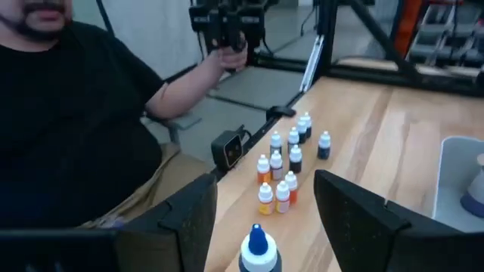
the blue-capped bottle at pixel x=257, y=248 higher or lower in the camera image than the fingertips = lower
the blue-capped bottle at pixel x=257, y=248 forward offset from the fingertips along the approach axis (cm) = 4.3
